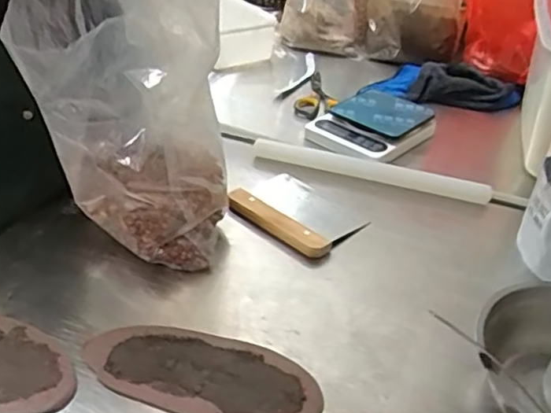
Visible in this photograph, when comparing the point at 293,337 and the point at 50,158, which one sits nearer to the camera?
the point at 293,337

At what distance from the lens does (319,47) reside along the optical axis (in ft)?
3.836

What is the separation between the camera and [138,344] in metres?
0.532

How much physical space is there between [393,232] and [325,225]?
85 millimetres

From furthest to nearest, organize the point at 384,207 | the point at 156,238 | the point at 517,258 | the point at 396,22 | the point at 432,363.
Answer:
the point at 396,22 > the point at 384,207 > the point at 517,258 > the point at 156,238 > the point at 432,363

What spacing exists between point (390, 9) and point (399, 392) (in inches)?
33.04

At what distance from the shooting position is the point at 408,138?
32.60 inches

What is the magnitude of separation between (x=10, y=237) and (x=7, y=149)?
97 millimetres

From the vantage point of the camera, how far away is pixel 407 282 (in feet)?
2.058

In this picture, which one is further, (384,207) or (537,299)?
(384,207)

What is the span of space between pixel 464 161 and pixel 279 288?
15.57 inches

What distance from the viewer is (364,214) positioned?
72.1cm

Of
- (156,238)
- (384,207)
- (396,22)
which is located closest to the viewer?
(156,238)

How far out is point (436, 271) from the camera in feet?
2.114

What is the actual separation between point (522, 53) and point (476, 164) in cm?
32.2

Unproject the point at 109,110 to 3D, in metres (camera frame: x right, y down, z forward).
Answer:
(-0.154, -0.089, 0.547)

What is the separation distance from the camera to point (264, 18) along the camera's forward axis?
107.3cm

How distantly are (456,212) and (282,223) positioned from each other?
0.238m

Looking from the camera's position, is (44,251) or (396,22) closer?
(44,251)

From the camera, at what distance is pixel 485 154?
866mm

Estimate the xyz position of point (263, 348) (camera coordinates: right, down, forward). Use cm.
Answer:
(-1.1, 13.2, 53.7)

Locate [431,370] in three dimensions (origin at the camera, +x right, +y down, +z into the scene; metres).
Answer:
(0.145, 0.151, 0.526)

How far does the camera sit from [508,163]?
0.827m
